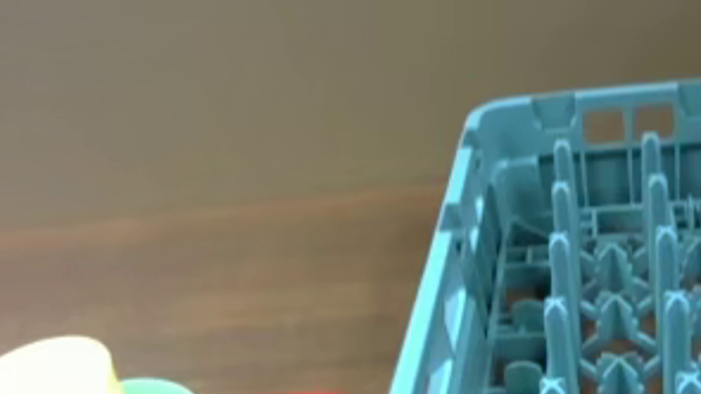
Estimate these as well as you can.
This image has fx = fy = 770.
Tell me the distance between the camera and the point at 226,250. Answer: 0.644 meters
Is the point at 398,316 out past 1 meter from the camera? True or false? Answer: False
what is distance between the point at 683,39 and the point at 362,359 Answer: 0.336 meters
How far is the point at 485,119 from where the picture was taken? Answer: 0.503 meters
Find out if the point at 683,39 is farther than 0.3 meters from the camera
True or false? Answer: True
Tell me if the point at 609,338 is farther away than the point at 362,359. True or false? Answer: False
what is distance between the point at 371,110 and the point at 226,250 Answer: 0.161 meters
